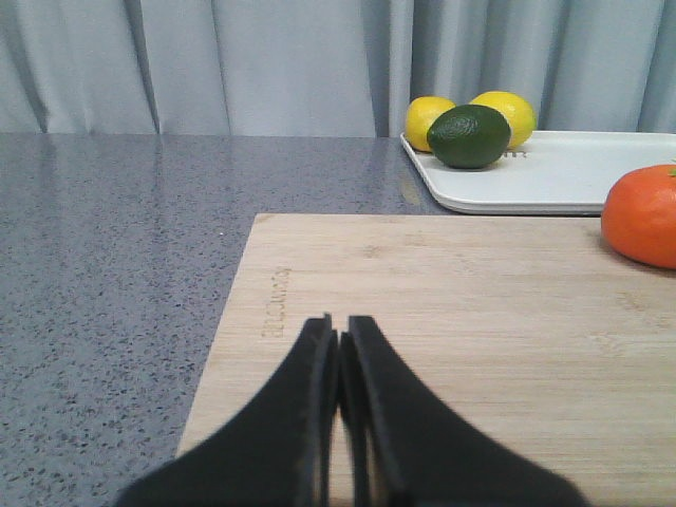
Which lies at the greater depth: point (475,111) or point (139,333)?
Comparing point (475,111) with point (139,333), the object at greater depth is point (475,111).

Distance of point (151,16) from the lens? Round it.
From where the picture was taken, point (151,16) is about 59 centimeters away.

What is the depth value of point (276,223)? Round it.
From where the picture was taken, point (276,223) is about 36 centimeters away.

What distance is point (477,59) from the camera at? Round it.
The camera sees point (477,59) at a depth of 70 centimeters.

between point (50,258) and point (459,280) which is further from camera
Comparing point (50,258) with point (459,280), the object at greater depth is point (50,258).

